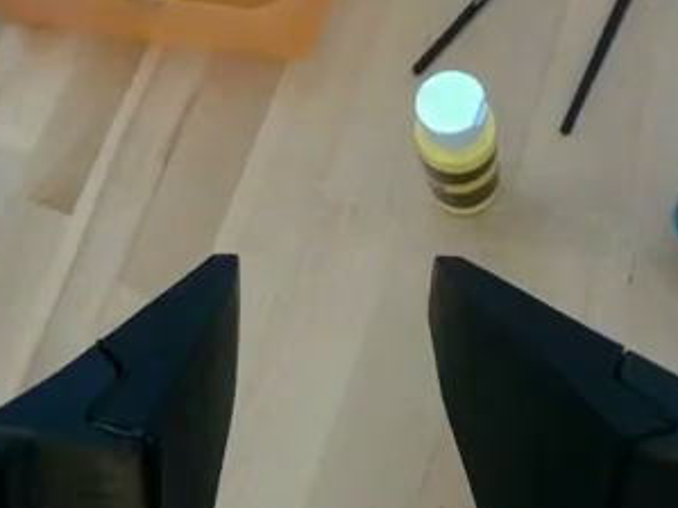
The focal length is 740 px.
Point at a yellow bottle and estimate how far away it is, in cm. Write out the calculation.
Location: (456, 144)
Edge pixels: (418, 142), (497, 142)
Apparent size = 497 - 418 = 79 px
Actual size ≈ 3.3 cm
Distance from the camera = focal length · actual size / apparent size = 740 · 3.3 / 79 = 30.9 cm
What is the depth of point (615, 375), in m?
0.069
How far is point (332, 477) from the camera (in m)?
0.341
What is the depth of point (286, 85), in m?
0.423
